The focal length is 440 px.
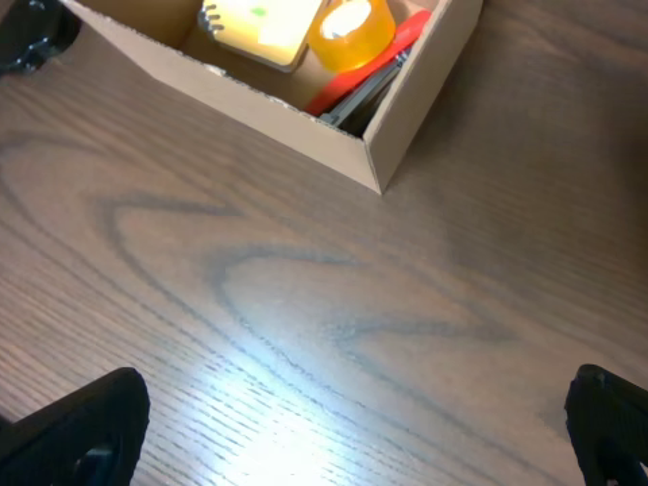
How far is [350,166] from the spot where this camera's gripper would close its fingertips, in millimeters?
176

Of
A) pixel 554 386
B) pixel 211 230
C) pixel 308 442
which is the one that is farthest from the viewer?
pixel 211 230

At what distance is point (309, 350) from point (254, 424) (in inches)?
2.37

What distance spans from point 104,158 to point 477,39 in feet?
0.907

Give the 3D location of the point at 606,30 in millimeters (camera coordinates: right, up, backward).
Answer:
(184, 138, -270)

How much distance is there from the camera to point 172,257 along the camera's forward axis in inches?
12.22

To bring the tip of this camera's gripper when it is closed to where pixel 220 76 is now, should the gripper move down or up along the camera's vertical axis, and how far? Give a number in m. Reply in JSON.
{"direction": "up", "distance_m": 0.113}

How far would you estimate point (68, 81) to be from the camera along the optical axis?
0.342 meters

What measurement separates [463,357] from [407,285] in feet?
0.184

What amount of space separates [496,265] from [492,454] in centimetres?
11.4

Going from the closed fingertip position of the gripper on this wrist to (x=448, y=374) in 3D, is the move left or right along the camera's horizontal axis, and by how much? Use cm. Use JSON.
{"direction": "right", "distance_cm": 7.2}

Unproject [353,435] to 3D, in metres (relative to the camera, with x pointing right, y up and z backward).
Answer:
(0.019, -0.121, -0.274)

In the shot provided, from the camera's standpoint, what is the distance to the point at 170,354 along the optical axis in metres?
0.303

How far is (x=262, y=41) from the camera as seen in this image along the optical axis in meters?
0.300

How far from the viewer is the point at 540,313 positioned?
0.260 metres

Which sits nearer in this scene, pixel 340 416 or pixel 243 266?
pixel 340 416

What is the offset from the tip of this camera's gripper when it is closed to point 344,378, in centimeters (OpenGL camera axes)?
(0.8, -5.2, -18.4)

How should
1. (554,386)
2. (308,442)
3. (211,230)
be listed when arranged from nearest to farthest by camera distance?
(554,386)
(308,442)
(211,230)

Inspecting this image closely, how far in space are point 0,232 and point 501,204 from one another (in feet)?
1.182

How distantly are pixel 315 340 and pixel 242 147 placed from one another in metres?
0.141

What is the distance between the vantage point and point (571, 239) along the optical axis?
0.856ft

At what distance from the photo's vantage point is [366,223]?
11.29 inches

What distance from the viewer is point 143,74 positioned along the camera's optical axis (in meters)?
0.330

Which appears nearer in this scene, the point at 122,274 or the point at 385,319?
the point at 385,319

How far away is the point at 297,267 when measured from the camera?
0.958 ft

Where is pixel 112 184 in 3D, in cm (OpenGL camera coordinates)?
(-15.2, 4.2, -32.5)

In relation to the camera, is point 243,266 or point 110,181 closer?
point 243,266
